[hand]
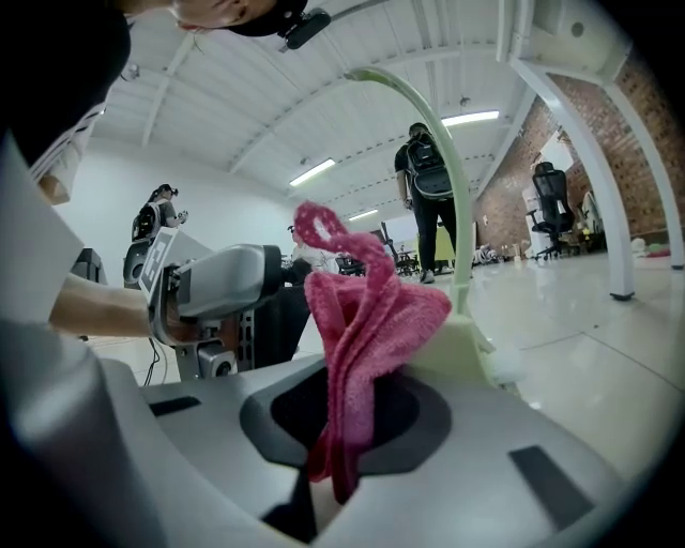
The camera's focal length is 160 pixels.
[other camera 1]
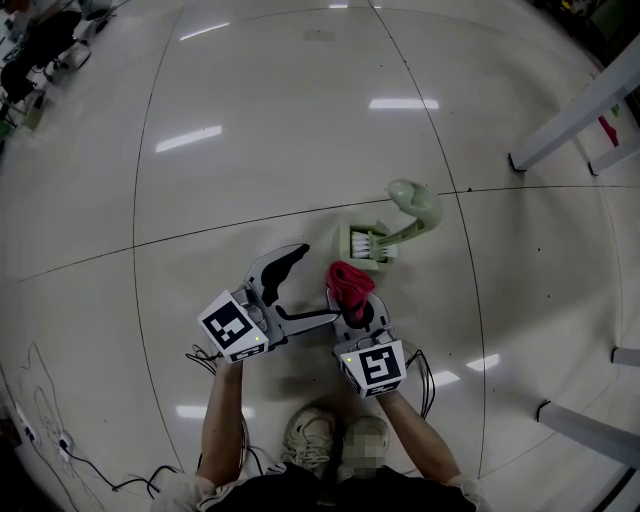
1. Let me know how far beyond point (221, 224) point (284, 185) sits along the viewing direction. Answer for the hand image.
1.39 meters
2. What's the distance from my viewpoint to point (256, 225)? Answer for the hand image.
3.29 meters
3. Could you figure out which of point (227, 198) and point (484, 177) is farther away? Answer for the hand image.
Point (484, 177)
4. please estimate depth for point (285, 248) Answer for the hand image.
3.98 meters
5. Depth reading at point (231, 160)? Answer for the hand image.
2.53 meters
